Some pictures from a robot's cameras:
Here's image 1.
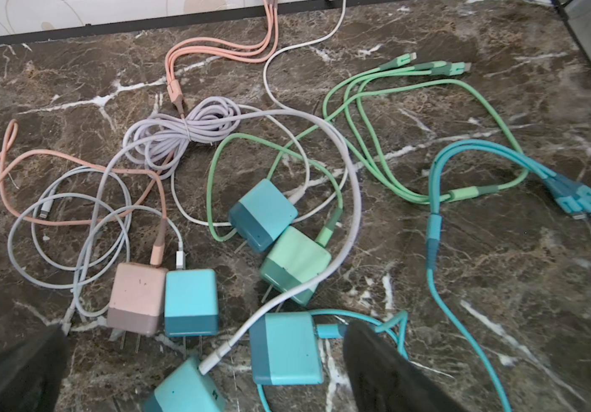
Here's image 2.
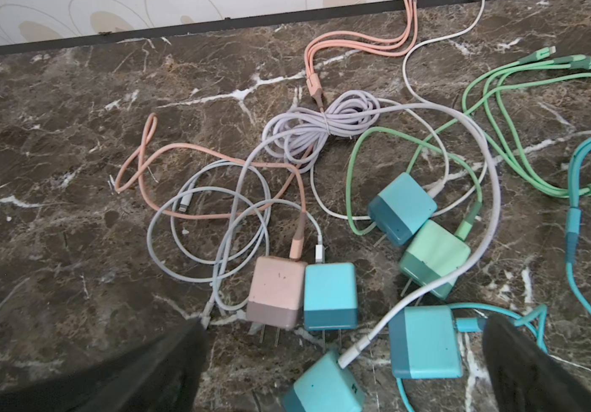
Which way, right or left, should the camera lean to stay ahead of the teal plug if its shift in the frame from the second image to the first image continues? left
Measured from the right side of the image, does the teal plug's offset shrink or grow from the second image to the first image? grow
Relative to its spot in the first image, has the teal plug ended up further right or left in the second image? right
